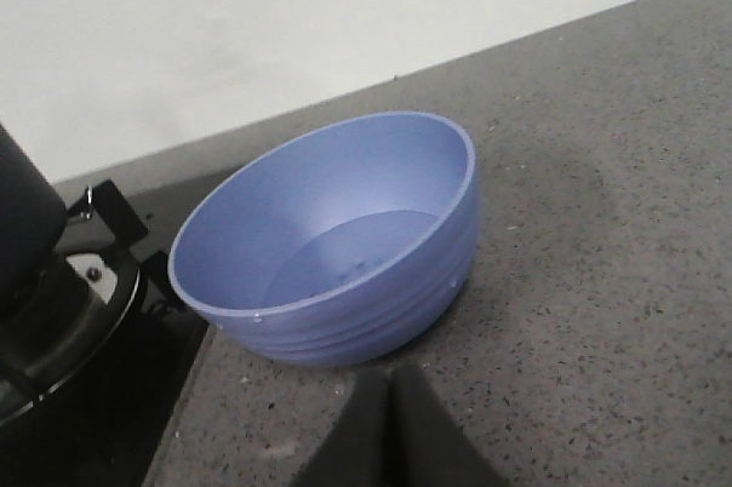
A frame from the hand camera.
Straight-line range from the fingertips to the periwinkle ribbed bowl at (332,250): 226 millimetres.
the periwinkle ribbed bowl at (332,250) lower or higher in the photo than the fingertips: Higher.
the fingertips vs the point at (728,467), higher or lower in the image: Higher.
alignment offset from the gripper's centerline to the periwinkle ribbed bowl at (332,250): Left: 32 millimetres, down: 48 millimetres.
